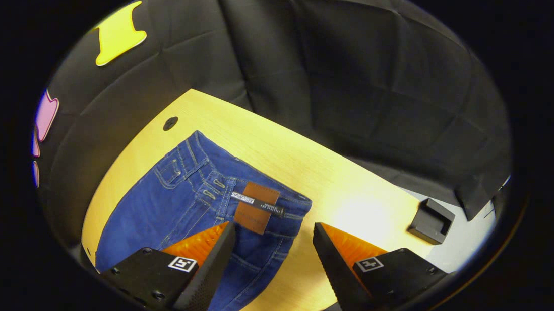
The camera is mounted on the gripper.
| point (353, 48) camera distance | 13.8 inches |
| far object point (288, 95) vs point (382, 233) | Point (288, 95) |
| depth to point (397, 180) | 30.3 inches |
